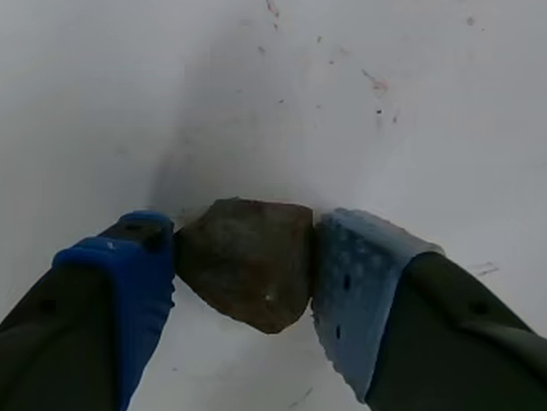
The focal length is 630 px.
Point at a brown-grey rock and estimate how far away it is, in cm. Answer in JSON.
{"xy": [243, 256], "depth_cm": 12.4}
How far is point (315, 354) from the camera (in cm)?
13.5
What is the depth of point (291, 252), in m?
0.125
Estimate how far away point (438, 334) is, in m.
0.096
